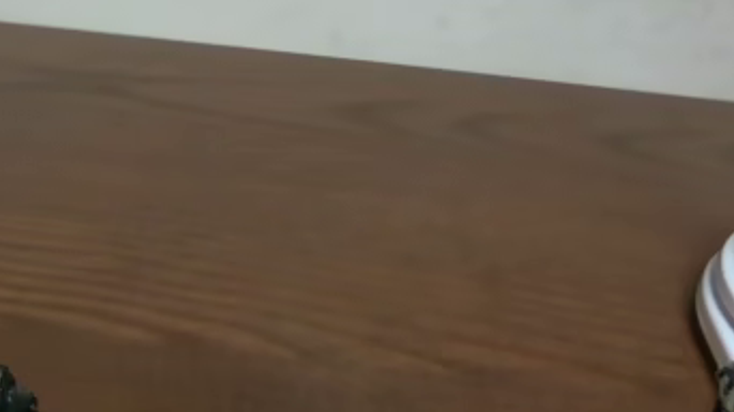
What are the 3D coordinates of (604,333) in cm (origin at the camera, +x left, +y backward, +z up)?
(-11.9, -34.9, -6.4)

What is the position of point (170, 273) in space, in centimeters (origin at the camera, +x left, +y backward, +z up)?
(10.0, -36.1, -3.4)

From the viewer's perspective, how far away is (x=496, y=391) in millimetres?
313

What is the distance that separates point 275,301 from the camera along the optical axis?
0.35m

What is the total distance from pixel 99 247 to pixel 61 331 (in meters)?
0.06

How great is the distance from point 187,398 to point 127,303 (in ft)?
0.22

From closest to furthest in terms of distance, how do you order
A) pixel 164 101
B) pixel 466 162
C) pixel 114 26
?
1. pixel 466 162
2. pixel 164 101
3. pixel 114 26

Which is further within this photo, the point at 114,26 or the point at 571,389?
the point at 114,26

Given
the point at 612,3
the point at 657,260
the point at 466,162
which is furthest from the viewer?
the point at 612,3

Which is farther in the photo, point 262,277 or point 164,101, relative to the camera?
point 164,101

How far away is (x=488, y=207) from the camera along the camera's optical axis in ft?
1.42

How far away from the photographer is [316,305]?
0.35m

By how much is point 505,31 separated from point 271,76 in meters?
0.20

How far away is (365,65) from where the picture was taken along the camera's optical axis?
1.959 feet

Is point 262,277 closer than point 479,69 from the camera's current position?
Yes

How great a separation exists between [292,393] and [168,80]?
322mm

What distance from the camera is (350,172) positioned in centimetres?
45.4

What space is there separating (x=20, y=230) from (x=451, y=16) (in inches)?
14.62

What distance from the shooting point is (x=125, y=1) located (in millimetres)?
594

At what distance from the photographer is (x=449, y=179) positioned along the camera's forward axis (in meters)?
0.46

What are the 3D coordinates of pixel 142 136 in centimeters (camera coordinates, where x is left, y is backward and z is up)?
(15.1, -47.1, 4.7)

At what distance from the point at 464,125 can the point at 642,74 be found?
19.2cm

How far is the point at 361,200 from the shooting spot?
429mm
